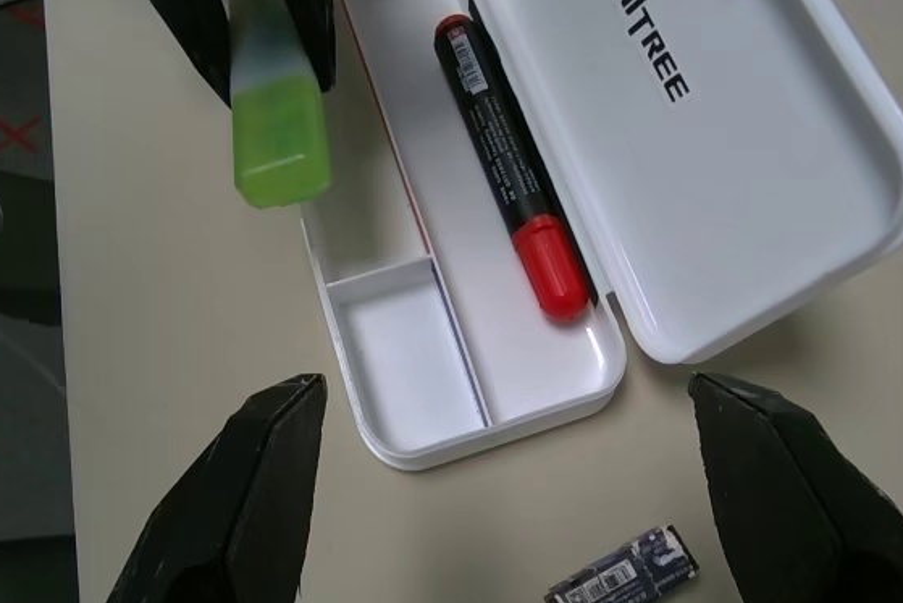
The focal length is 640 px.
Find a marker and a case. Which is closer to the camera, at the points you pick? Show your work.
Marker: at (545, 248), depth ~ 20.9 cm
Case: at (735, 173), depth ~ 17.0 cm
Comparison: 17.0 < 20.9
Closer: case
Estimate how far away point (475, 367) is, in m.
0.21
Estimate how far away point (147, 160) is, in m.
0.24
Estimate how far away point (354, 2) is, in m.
0.26
